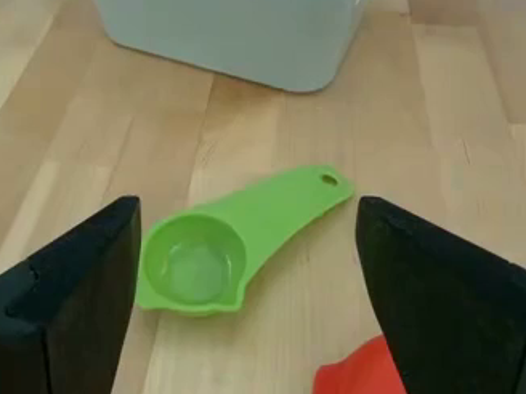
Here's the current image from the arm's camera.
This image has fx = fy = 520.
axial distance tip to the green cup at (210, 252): 12.4 cm.
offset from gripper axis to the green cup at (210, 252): 0.5 cm to the left; 9.2 cm down.
